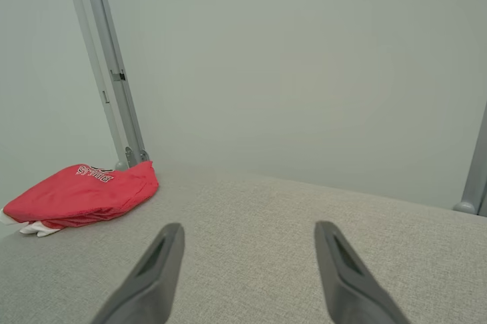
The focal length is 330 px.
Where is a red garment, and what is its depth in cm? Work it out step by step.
Pixel: (84, 195)
Opposite edges: (4, 212), (155, 177)
Span in the image = sqrt((155 - 4)^2 + (212 - 177)^2) = 155 px
Actual span: about 23.3 cm
Depth = focal length * actual span / span in the image = 330 * 23.3 / 155 = 49.6 cm
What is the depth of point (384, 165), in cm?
72.8
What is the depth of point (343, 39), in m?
0.660
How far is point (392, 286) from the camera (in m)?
0.305
